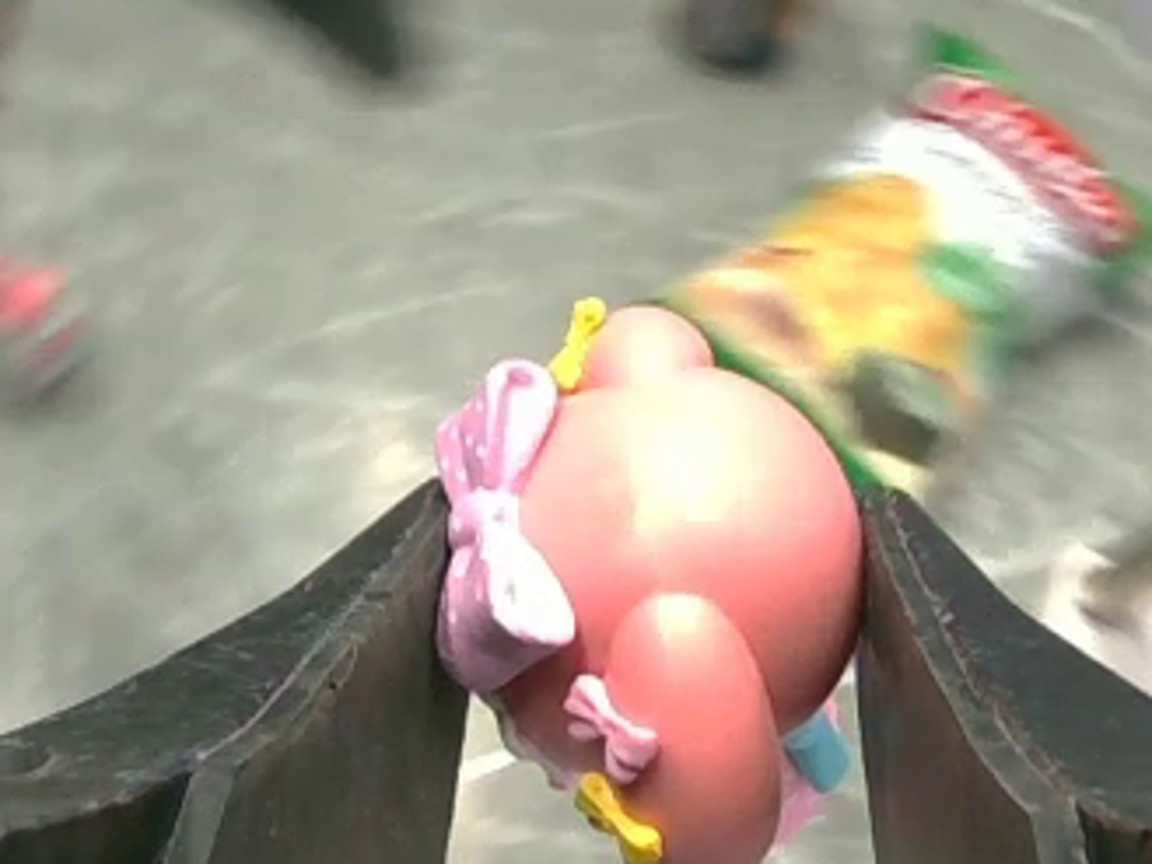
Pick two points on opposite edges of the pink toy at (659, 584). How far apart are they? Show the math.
Physical size ~ 4.2 cm
Edge pixels: (505, 734), (817, 432)
Size in the image = sqrt((817 - 505)**2 + (734 - 432)**2) = 434 px
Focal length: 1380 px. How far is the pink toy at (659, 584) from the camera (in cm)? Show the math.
Distance = focal length * physical size / size in the image = 1380 * 4.2 / 434 = 13.4 cm
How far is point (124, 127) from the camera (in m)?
0.666
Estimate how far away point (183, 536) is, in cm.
57.9
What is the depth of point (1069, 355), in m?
0.742
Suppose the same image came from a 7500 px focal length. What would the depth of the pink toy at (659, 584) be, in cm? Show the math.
Distance = focal length * physical size / size in the image = 7500 * 4.2 / 434 = 72.6 cm
